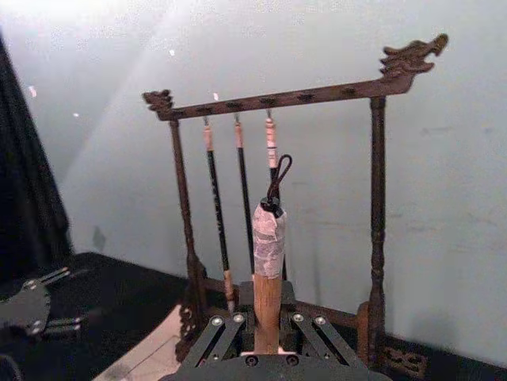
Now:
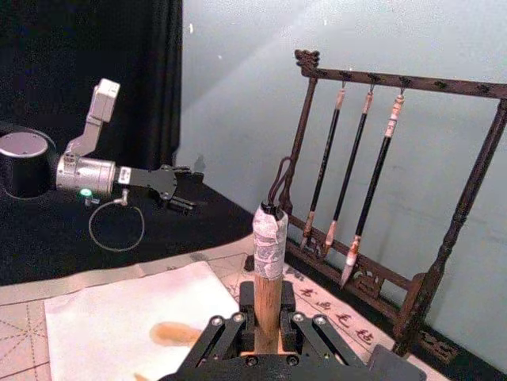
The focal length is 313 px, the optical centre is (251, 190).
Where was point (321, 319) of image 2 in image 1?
on the gripper
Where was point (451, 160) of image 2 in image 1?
[346, 162]
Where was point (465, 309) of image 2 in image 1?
[415, 306]
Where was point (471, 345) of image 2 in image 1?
[434, 341]
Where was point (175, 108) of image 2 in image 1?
[47, 184]
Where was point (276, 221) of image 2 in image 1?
moved
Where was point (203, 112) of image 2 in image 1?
[80, 180]
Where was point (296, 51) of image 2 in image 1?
[144, 95]
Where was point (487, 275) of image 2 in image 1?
[422, 267]
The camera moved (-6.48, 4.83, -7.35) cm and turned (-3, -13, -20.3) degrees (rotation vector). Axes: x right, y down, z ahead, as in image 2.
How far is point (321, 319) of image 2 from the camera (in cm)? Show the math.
Match in image 1: it moves with the camera, so can't triangulate
Depth by eye ≈ 13.5 cm
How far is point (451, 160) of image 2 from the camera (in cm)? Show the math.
Match in image 1: (346, 162)
Lens distortion: small
With the camera's turn undone = (346, 162) rotated by (3, 13, 20.3) degrees = (437, 194)
Parallax in y = 194 - 160 = 34 px
Pixels from centre = 194 - 190 = 4 px
Depth = (focal length * move down - pixels from centre * move ahead) / parallax = (313 * 4.83 - 4 * (-7.35)) / 34 = (1511.79 - (-29.4)) / 34 = 1541.19 / 34 = 45.3 cm
